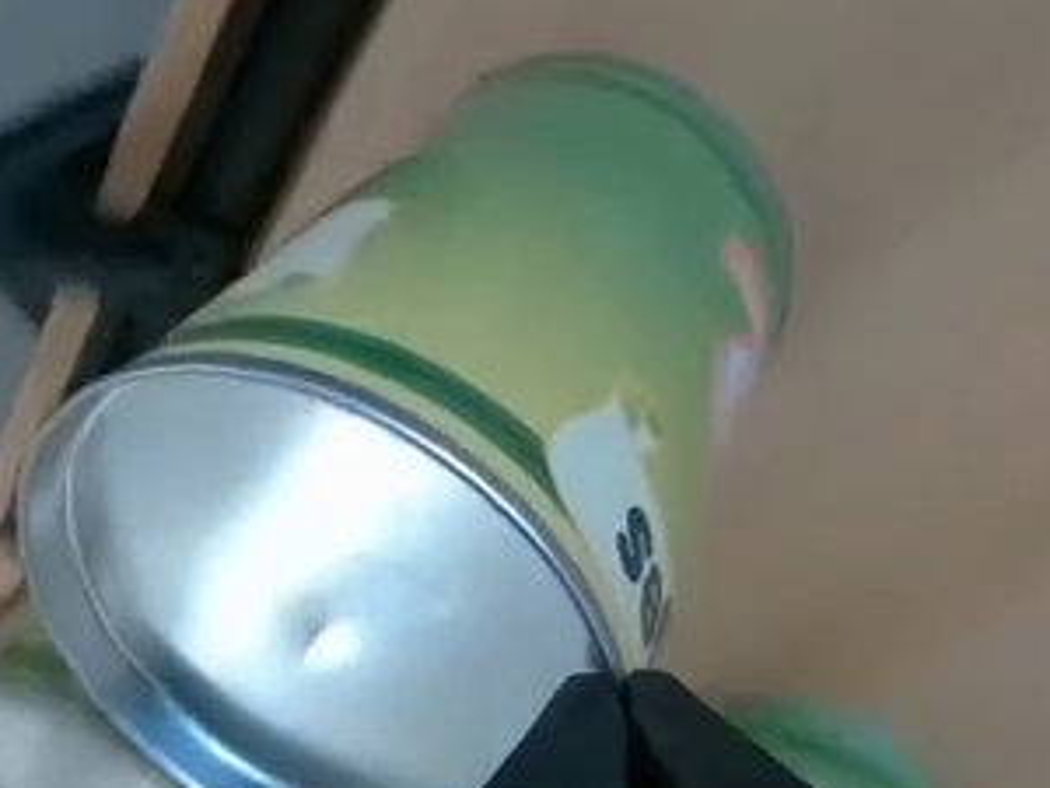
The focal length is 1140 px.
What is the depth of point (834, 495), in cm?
18.9
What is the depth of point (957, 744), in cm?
21.4
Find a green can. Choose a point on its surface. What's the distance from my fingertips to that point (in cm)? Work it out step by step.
Where the fingertips would meet: at (615, 725), depth ≈ 11.0 cm
Green can: at (365, 499), depth ≈ 11.7 cm
Forward = object depth − fingertip depth = 11.7 − 11.0 = 0.7 cm
Right of the fingertips ≈ -2.5 cm
Down from the fingertips ≈ -2.2 cm
Distance = √(forward² + right² + down²) = √(0.7² + (-2.5)² + (-2.2)²) = 3.4 cm
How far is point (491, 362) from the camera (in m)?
0.11
